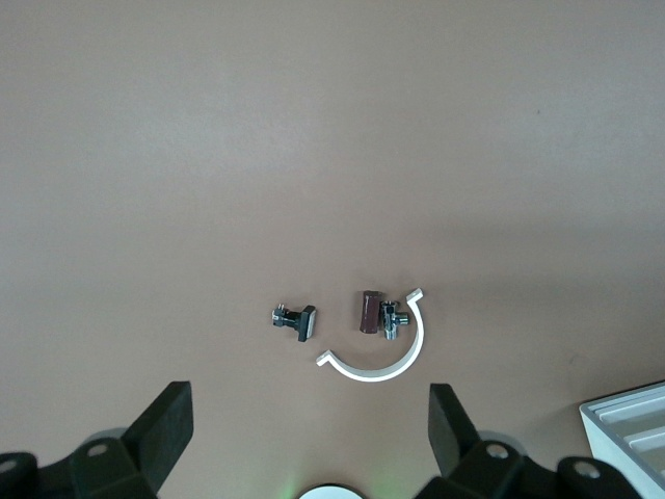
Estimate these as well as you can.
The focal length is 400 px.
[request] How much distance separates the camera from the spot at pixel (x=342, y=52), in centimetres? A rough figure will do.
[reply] 56 cm.
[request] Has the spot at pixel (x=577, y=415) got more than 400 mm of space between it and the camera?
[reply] Yes.
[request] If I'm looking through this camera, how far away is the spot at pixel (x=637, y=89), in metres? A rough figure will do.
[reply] 0.55 m.
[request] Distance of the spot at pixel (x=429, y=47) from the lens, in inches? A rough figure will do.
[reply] 22 in.
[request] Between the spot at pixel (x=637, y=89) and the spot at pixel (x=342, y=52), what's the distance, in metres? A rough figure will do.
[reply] 0.41 m.
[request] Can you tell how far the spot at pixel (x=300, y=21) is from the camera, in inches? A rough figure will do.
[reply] 22 in.
